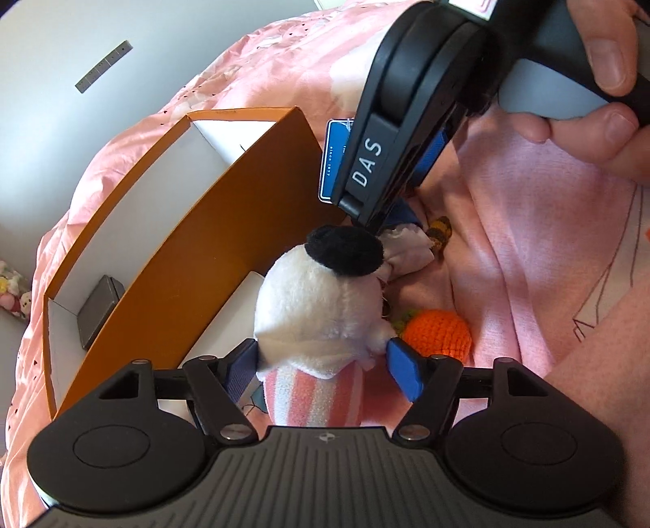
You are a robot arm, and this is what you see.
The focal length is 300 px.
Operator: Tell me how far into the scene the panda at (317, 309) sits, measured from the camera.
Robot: 0.115 m
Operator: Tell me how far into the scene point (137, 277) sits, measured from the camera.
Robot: 0.156 m
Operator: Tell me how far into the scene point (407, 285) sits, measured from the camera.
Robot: 0.200 m
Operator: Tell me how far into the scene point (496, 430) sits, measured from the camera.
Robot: 0.054 m
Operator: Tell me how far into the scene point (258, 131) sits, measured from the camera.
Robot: 0.253 m
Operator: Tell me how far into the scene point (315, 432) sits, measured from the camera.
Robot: 0.060 m
